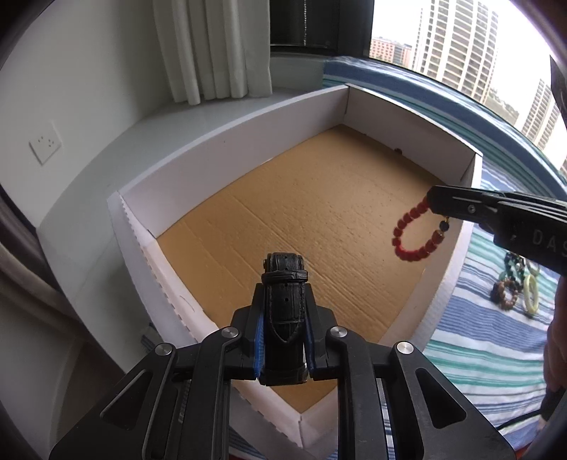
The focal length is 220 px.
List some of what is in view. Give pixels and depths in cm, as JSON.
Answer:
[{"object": "white box", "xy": [220, 142], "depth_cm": 25.1}, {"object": "black leather-strap watch", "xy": [285, 304], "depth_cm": 10.0}]

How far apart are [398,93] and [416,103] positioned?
64mm

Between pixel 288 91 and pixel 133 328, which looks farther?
pixel 288 91

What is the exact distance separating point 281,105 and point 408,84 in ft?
1.577

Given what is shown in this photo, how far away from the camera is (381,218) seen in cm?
27.8

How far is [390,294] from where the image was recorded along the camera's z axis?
217 mm

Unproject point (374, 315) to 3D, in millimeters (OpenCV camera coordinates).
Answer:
(98, 85, 206)

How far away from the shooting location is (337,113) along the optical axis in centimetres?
40.1

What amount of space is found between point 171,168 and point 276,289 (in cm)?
20.2

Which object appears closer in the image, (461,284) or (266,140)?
(461,284)

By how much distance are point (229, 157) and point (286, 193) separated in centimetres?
9.4

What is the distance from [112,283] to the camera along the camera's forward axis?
0.253m

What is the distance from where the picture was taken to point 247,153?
0.302 m

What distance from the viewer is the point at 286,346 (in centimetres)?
9.4

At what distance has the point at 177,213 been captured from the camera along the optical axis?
271 millimetres

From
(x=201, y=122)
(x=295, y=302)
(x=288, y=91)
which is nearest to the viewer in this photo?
(x=295, y=302)

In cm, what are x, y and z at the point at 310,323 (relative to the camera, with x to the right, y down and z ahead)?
(1.2, 3.7, 8.6)

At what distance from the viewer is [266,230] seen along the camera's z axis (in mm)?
274
